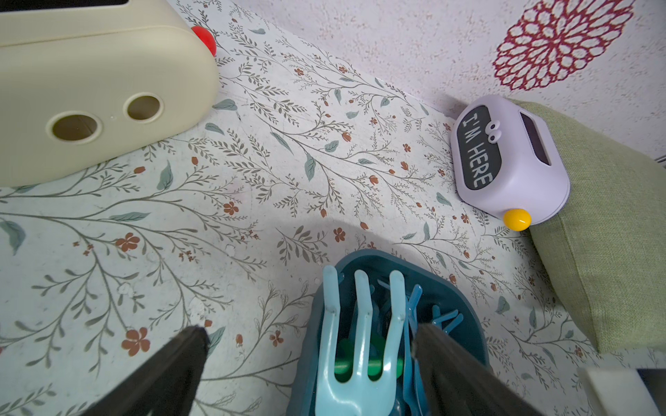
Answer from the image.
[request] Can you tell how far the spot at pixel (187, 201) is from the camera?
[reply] 0.23 meters
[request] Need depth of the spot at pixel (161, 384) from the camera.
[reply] 0.07 meters
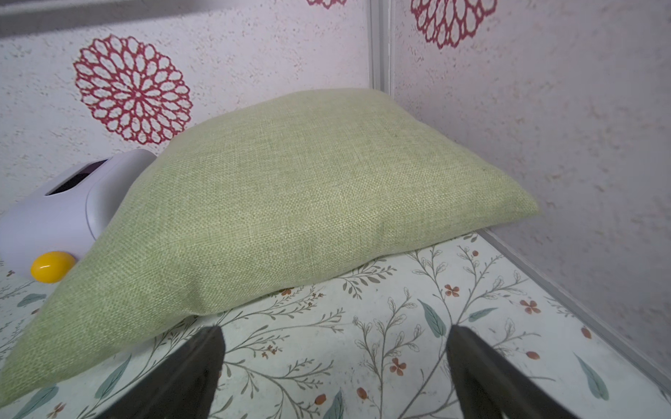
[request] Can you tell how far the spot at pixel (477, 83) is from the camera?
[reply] 0.32 meters
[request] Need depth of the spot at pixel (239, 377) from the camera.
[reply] 0.20 meters
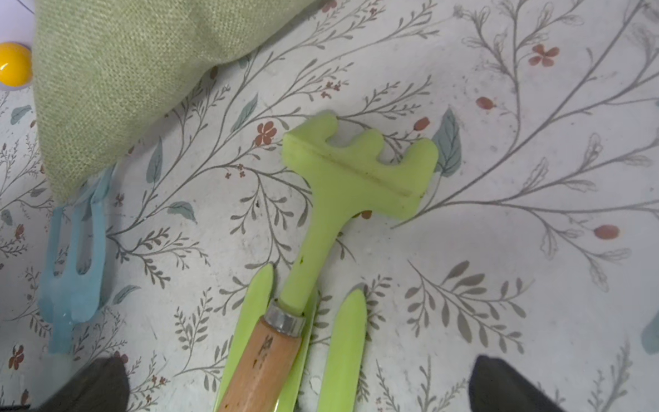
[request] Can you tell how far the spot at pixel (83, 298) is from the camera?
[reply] 0.25 meters
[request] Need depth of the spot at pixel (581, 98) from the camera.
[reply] 0.18 meters
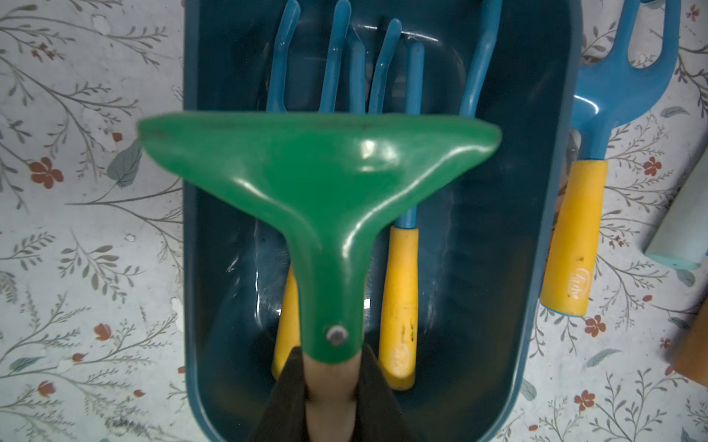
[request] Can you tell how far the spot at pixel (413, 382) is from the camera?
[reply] 0.16 meters
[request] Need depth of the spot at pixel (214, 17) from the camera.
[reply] 0.10 meters
